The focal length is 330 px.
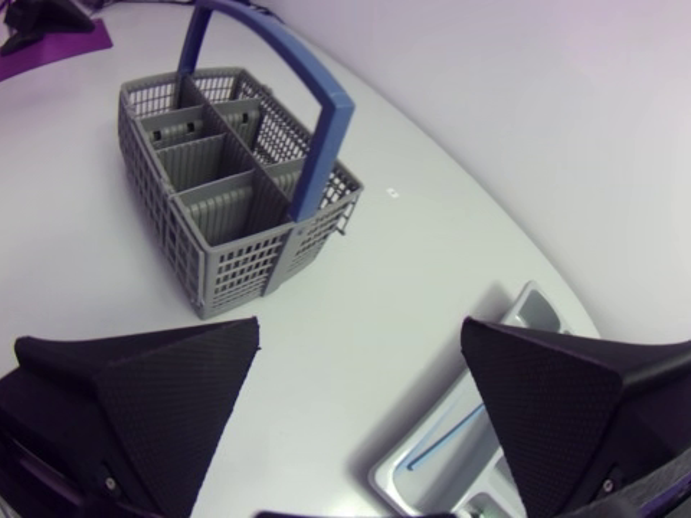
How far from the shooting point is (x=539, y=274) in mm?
551

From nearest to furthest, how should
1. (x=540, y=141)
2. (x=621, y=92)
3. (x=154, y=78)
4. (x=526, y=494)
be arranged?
(x=526, y=494) < (x=154, y=78) < (x=621, y=92) < (x=540, y=141)

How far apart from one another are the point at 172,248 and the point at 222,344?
18.4 centimetres

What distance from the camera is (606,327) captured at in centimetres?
57.0

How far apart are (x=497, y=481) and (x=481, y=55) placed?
28.41 inches

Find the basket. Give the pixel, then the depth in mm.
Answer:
(226, 187), 234 mm

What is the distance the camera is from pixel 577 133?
1.562ft

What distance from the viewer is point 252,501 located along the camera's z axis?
198 millimetres

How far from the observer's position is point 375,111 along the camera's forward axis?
0.645 m

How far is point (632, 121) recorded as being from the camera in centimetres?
38.6

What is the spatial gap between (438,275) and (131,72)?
611mm

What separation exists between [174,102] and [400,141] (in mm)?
442

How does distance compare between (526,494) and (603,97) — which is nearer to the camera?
(526,494)

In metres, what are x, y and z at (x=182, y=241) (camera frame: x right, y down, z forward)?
(-0.112, -0.011, 0.204)

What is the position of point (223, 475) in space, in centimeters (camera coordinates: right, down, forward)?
(-9.7, 17.0, 20.2)

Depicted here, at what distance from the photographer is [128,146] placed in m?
0.236

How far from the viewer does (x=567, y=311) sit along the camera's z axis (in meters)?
0.529

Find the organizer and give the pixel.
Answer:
(529, 308)

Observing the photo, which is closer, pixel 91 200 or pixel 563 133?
pixel 91 200
